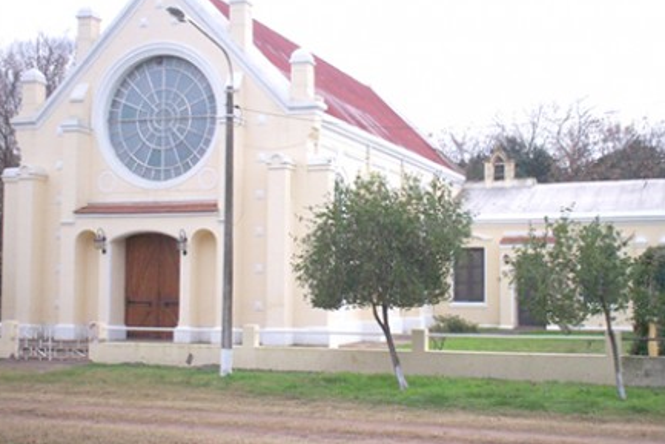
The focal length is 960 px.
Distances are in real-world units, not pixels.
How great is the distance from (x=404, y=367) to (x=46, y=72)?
3912 cm

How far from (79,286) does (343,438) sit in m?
17.5

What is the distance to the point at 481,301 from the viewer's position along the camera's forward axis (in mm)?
37552

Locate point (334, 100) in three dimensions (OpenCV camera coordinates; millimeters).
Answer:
(54, -4306, 33821)

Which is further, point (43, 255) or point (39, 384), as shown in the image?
point (43, 255)

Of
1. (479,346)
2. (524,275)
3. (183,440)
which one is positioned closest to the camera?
(183,440)

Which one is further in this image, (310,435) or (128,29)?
(128,29)

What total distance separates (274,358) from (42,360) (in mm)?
6611

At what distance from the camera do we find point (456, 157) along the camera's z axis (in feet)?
218

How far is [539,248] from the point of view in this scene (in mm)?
19131

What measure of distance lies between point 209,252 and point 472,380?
10924mm

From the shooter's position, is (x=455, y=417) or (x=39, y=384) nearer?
(x=455, y=417)

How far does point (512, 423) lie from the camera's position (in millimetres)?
15366

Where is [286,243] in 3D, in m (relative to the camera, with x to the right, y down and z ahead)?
(-1.32, 0.61, 27.50)

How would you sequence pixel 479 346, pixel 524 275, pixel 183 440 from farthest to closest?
pixel 479 346
pixel 524 275
pixel 183 440

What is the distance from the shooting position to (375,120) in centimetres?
3784

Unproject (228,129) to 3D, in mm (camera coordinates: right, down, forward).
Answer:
(-2490, -2200, 22849)

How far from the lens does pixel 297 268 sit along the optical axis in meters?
21.3

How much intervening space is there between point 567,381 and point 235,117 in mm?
12765

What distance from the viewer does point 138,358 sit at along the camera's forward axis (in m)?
24.1

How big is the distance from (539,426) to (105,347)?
13.1 metres

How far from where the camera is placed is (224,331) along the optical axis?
71.6ft

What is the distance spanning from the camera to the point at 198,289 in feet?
93.9
